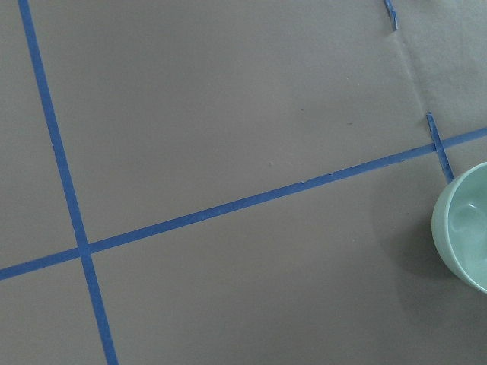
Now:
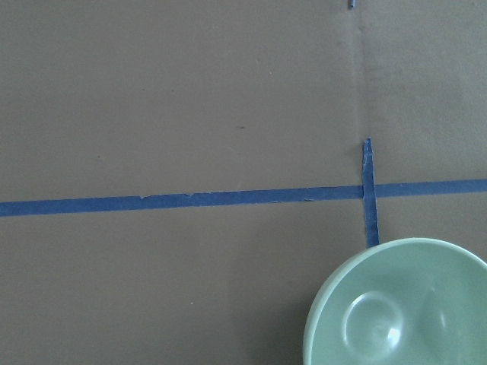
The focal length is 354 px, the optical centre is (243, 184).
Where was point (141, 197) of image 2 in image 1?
[303, 182]
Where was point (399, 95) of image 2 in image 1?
[440, 80]
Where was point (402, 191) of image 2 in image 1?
[459, 140]
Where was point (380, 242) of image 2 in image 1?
[454, 175]
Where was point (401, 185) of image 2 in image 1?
[457, 136]
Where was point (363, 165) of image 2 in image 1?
[430, 130]
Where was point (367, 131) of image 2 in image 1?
[427, 107]
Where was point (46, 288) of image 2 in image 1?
[263, 252]
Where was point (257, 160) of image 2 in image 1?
[366, 142]
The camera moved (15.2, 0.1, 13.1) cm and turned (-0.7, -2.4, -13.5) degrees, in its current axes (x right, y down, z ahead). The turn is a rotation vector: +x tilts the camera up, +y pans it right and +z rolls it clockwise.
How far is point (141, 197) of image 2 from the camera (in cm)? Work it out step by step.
Match in image 1: (303, 182)
Lens distortion: small
With the camera's turn undone = (303, 182) rotated by (0.7, 2.4, 13.5) degrees = (318, 194)
Shift in x = 318 - 141 = 177 px
Pixels from centre = 318 - 243 = 75 px
Depth = (focal length · move right - pixels from centre · move ahead) / shift = (354 · 15.2 - 75 · 13.1) / 177 = (5380.8 - 982.5) / 177 = 4398.3 / 177 = 24.8 cm
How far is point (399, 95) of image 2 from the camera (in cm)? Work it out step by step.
Match in image 1: (440, 80)
Lens distortion: small
With the camera's turn undone = (440, 80) rotated by (0.7, 2.4, 13.5) degrees = (481, 125)
Shift in x = 481 - 399 = 82 px
Pixels from centre = 481 - 243 = 238 px
Depth = (focal length · move right - pixels from centre · move ahead) / shift = (354 · 15.2 - 238 · 13.1) / 82 = (5380.8 - 3117.8) / 82 = 2263 / 82 = 27.6 cm
